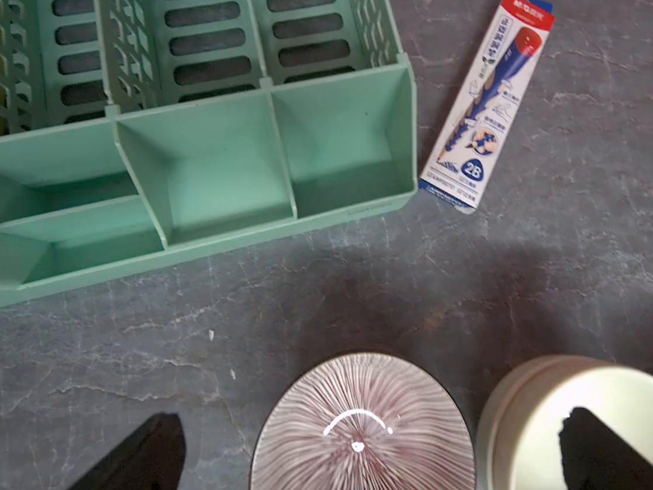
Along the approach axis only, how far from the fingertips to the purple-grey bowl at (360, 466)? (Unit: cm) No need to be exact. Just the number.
8
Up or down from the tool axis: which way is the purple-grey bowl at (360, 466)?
down
